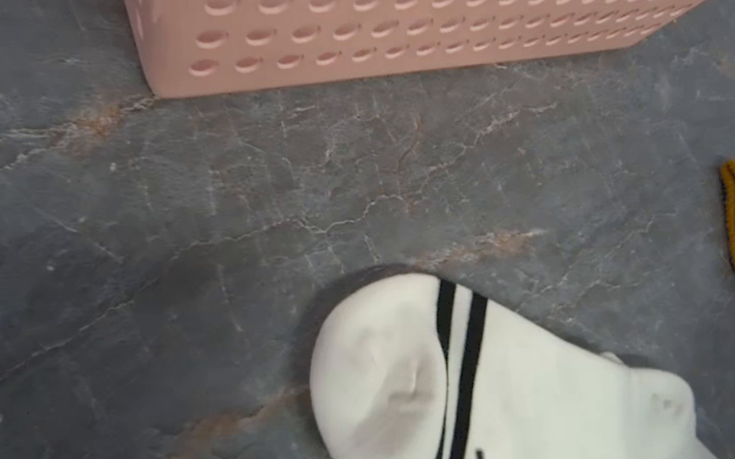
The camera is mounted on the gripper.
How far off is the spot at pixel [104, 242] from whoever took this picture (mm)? 145 mm
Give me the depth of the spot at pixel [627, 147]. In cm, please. 27.3 cm
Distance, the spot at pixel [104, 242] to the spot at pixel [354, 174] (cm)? 9.3 cm
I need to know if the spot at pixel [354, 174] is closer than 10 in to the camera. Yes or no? Yes
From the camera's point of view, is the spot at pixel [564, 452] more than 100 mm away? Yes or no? Yes
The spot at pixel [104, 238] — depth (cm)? 14.6 cm
